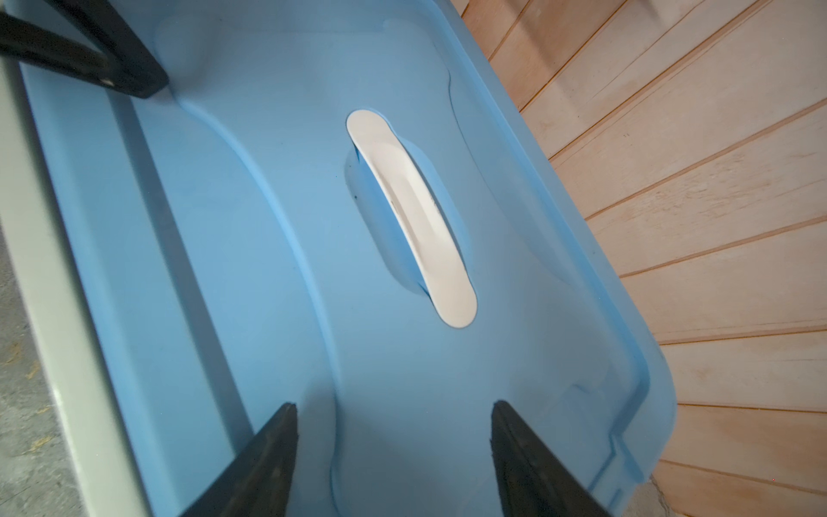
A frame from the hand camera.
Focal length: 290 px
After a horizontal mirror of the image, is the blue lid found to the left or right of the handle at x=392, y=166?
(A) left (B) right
(B) right

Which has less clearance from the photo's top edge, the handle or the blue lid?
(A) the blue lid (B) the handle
(B) the handle

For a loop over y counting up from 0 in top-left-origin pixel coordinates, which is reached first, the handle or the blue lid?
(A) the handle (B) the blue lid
(A) the handle

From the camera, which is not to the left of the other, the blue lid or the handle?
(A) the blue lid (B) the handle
(B) the handle

